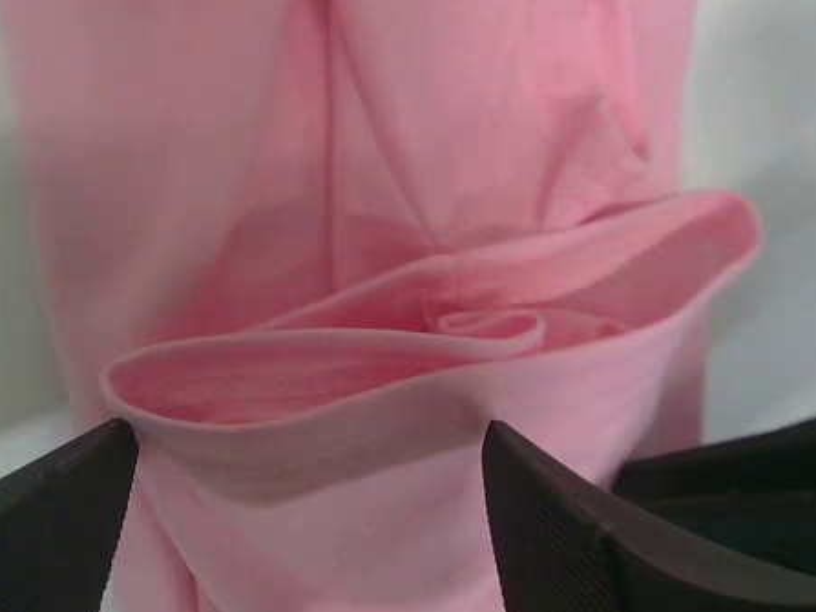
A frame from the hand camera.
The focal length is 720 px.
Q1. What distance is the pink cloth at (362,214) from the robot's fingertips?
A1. 55 mm

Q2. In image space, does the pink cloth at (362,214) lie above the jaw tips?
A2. yes

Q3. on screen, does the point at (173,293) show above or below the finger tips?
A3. above

